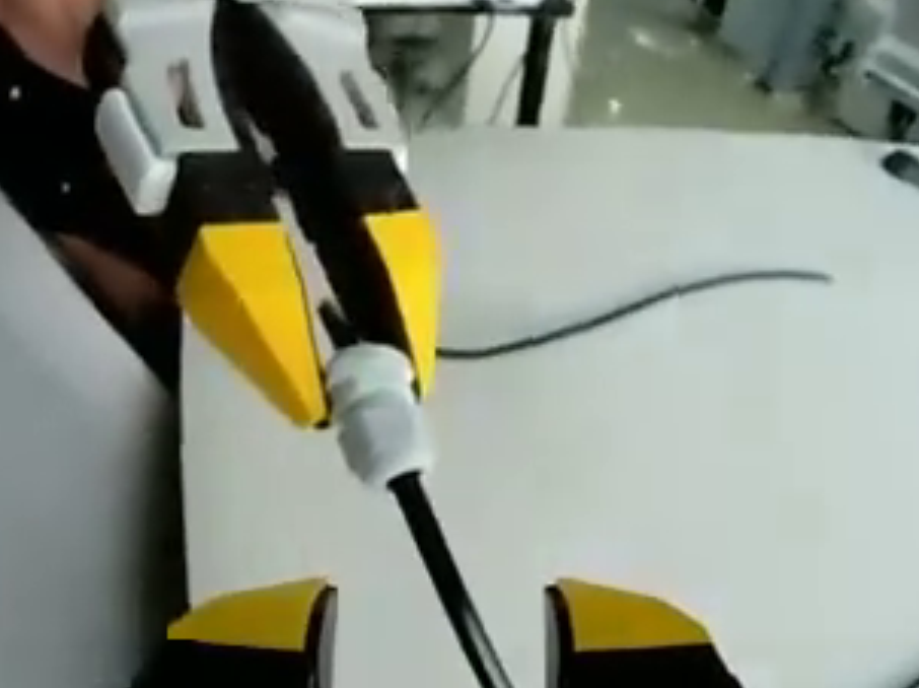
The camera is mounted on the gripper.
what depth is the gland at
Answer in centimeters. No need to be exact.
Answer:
12
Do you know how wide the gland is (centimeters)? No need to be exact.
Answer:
2
